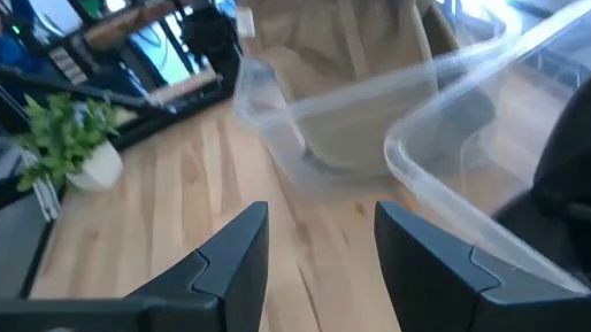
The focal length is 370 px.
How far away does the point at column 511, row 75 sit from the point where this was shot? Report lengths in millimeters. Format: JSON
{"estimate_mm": 280}
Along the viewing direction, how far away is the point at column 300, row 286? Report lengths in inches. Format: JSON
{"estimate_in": 14.6}
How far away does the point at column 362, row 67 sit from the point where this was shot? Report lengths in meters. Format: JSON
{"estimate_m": 0.415}
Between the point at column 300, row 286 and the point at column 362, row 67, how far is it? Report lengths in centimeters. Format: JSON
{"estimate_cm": 24.4}
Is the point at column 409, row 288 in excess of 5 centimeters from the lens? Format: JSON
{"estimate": true}
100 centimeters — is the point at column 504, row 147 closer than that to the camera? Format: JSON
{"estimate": true}
